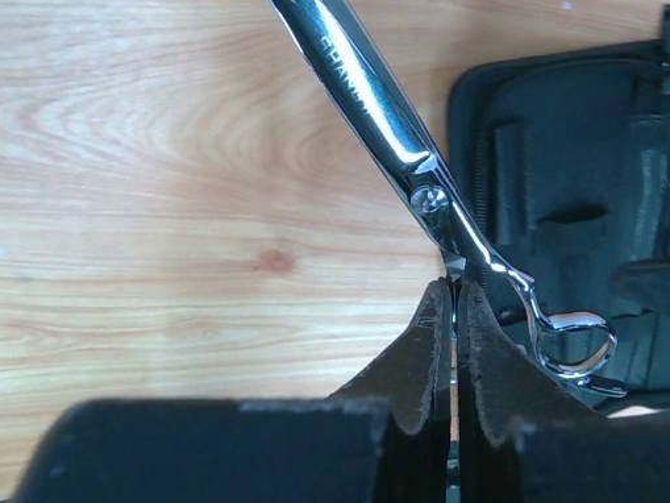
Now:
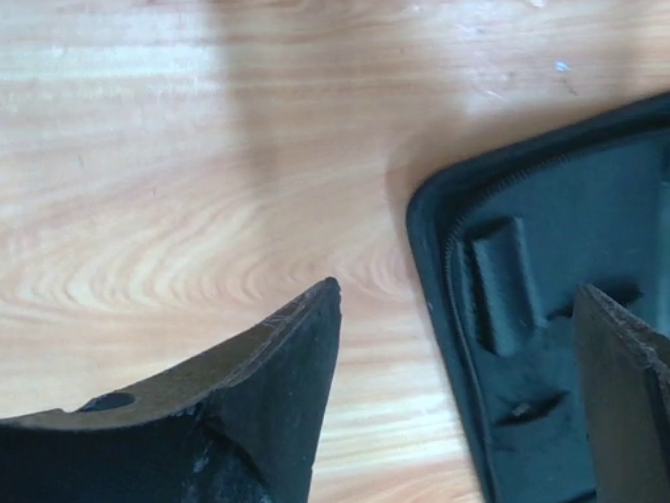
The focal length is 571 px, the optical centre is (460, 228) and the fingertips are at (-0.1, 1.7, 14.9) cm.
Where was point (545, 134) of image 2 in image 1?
[551, 54]
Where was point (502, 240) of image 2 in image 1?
[515, 134]
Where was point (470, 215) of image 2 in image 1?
[496, 105]
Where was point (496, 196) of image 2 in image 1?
[515, 93]
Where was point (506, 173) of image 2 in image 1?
[524, 73]
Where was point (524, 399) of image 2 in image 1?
[509, 305]
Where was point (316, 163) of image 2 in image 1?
[382, 50]
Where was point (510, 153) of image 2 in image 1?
[527, 61]
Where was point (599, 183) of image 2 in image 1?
[587, 103]
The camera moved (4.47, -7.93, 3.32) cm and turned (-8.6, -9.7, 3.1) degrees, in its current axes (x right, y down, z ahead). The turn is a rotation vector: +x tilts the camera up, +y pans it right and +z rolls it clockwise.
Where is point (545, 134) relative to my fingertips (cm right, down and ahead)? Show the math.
Same point in image 1: (551, 54)
Lens distortion: small
Without the rotation = (551, 54) rotated by (8.6, 9.7, -3.1) degrees = (650, -63)
Shift in y = -63 - 134 = -197 px
Pixels from centre = -63 - 228 = -291 px
Depth = (focal length * move down - pixels from centre * move ahead) / shift = (571 * (-7.93) - (-291) * 3.32) / (-197) = (-4528.03 - (-966.12)) / (-197) = -3561.91 / (-197) = 18.1 cm
Right of the camera = (x - centre x) * depth / focal length = (545 - 460) * 18.1 / 571 = 2.7 cm
Down from the camera = (y - centre y) * depth / focal length = (134 - 228) * 18.1 / 571 = -3.0 cm
Offset = (right, down, depth) - fingertips = (2.7, -3.0, 18.1) - (-0.1, 1.7, 14.9) = (2.8, -4.7, 3.2) cm
Is that point where the fingertips would close? no
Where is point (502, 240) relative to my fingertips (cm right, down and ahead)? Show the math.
Same point in image 1: (515, 134)
Lens distortion: small
Without the rotation = (515, 134) rotated by (8.6, 9.7, -3.1) degrees = (611, 33)
Shift in y = 33 - 240 = -207 px
Pixels from centre = 33 - 228 = -195 px
Depth = (focal length * move down - pixels from centre * move ahead) / shift = (571 * (-7.93) - (-195) * 3.32) / (-207) = (-4528.03 - (-647.4)) / (-207) = -3880.63 / (-207) = 18.7 cm
Right of the camera = (x - centre x) * depth / focal length = (502 - 460) * 18.7 / 571 = 1.4 cm
Down from the camera = (y - centre y) * depth / focal length = (240 - 228) * 18.7 / 571 = 0.4 cm
Offset = (right, down, depth) - fingertips = (1.4, 0.4, 18.7) - (-0.1, 1.7, 14.9) = (1.5, -1.3, 3.8) cm
Is that point where the fingertips would close? no
